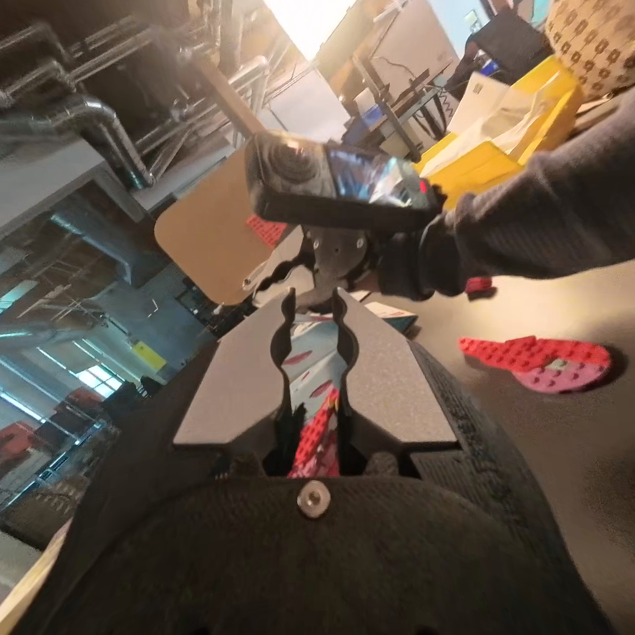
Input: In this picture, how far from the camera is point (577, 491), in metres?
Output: approx. 0.12 m
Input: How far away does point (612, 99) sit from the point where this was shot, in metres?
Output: approx. 0.38 m
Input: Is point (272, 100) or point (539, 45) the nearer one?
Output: point (539, 45)
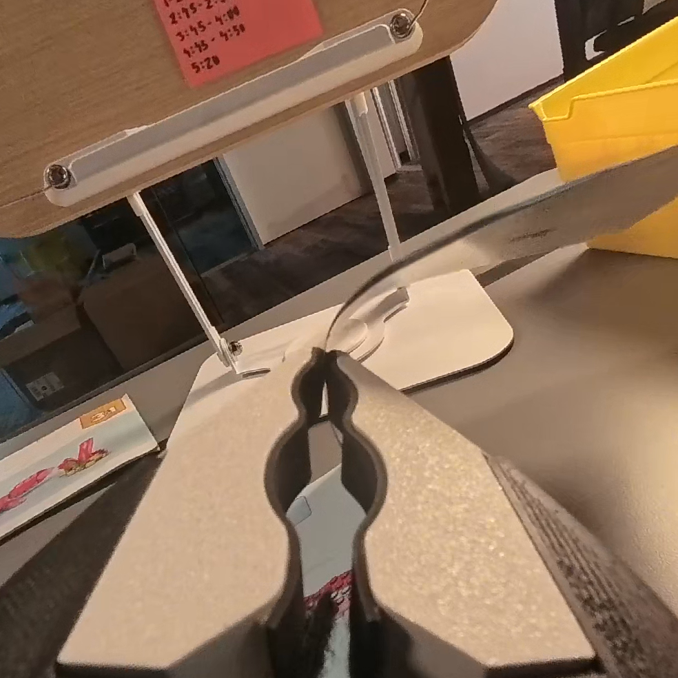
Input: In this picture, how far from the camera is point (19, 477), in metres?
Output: approx. 0.39 m
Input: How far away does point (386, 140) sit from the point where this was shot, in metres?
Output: approx. 4.32 m
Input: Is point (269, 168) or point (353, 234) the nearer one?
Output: point (353, 234)
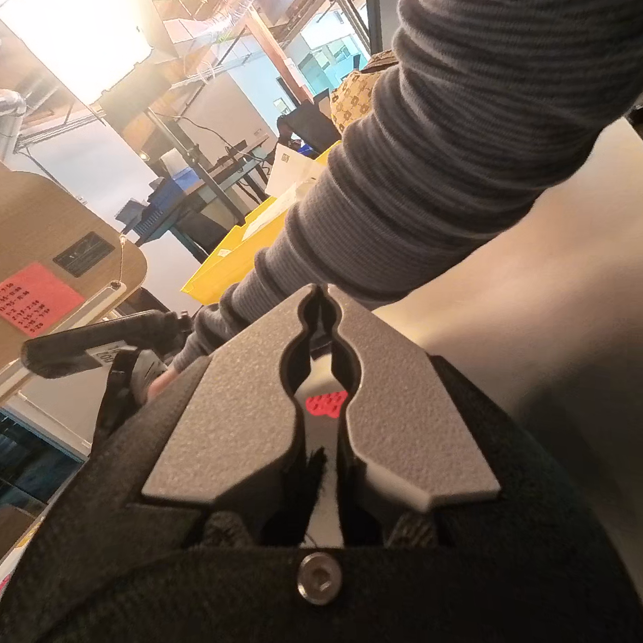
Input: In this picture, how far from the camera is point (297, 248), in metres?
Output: approx. 0.22 m
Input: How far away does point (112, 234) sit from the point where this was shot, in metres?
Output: approx. 0.56 m
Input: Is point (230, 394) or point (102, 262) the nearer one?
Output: point (230, 394)
